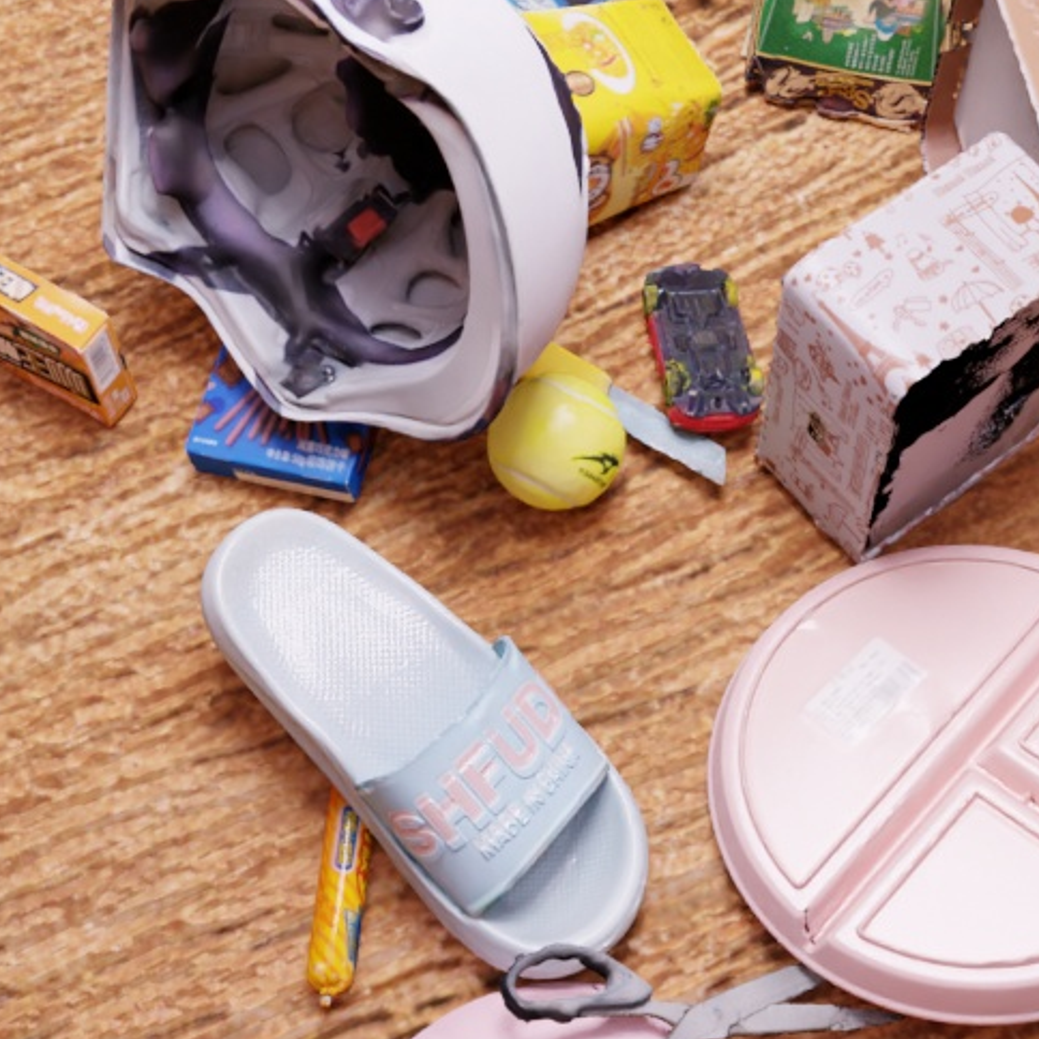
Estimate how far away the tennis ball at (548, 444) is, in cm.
93.4
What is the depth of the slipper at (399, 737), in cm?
84.7
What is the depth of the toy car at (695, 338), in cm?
97.9
